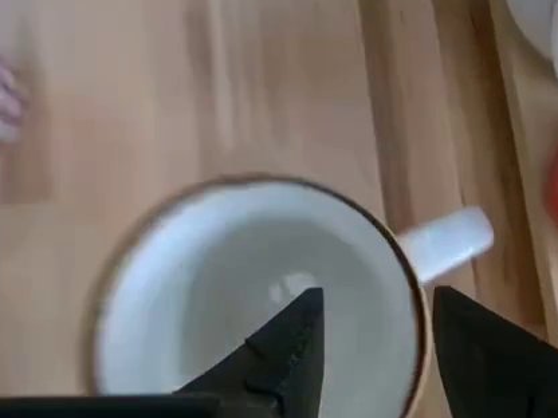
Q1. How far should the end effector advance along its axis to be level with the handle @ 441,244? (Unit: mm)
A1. approx. 30 mm

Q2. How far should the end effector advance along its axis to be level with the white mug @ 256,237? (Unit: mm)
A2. approx. 22 mm

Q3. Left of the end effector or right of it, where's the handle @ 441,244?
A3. right

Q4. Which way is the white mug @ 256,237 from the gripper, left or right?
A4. left

